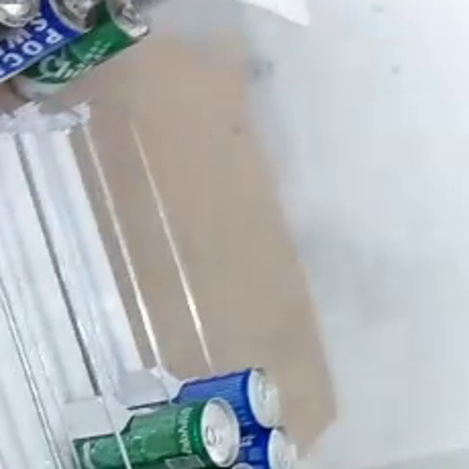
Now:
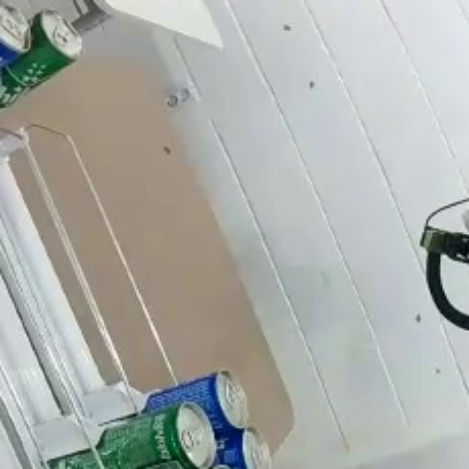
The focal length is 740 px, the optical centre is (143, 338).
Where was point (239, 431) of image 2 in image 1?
[267, 430]
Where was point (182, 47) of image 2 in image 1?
[268, 20]
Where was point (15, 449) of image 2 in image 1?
[42, 425]
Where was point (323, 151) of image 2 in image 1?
[397, 142]
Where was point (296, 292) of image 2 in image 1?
[357, 280]
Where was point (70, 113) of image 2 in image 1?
[136, 88]
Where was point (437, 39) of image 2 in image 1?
out of view
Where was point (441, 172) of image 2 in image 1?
out of view
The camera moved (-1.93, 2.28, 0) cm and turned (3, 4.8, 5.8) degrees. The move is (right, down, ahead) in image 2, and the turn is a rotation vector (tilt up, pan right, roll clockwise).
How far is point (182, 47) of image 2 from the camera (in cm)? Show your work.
Same point in image 1: (268, 20)
Lens distortion: too large to triangulate
Depth by eye ≈ 197.2 cm
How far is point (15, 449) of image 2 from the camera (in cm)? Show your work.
Same point in image 1: (42, 425)
Lens distortion: small
Corrected for the turn = (42, 425) rotated by (-3, -4.8, -5.8) degrees = (-11, 479)
Disparity in y = 479 - 449 = 30 px
Pixels from centre = 479 - 338 = 141 px
Depth = (focal length * move down - pixels from centre * move ahead) / disparity = (740 * 2.28 - 141 * 0) / 30 = (1687.2 - 0) / 30 = 1687.2 / 30 = 56.2 cm
